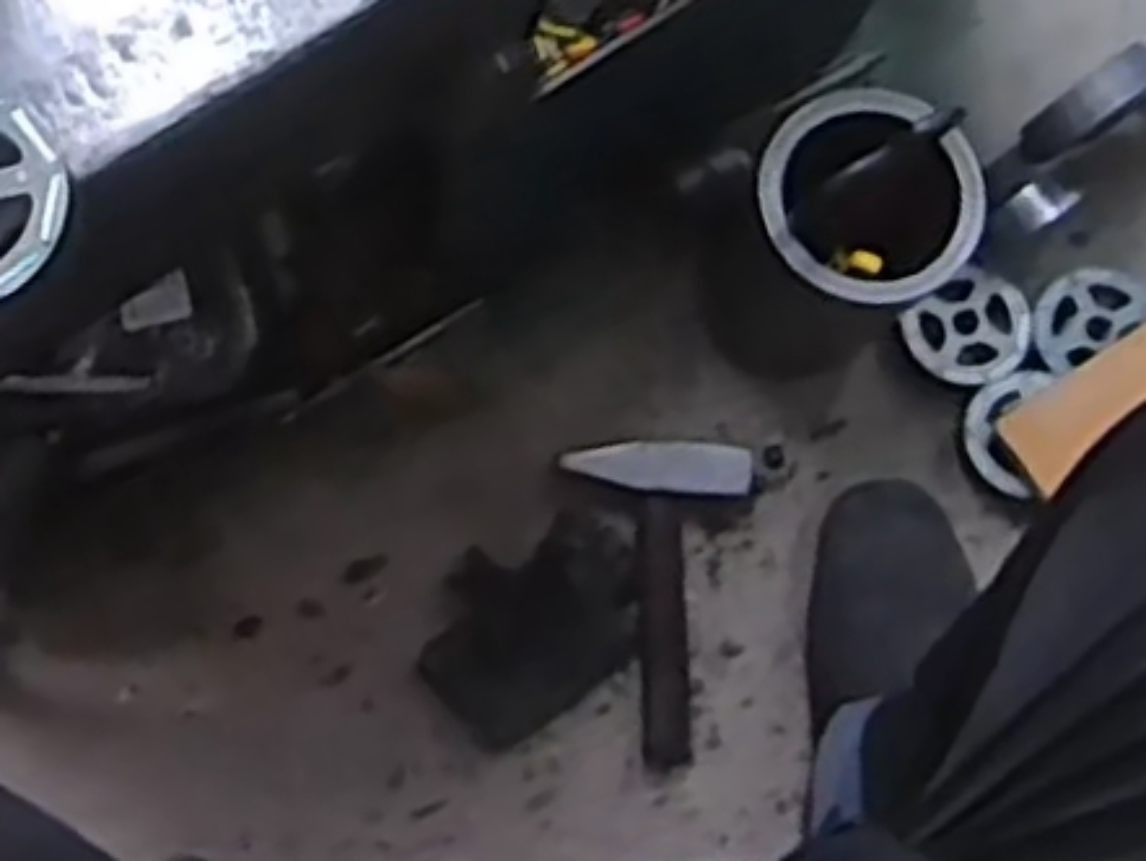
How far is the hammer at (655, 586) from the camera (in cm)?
93.6
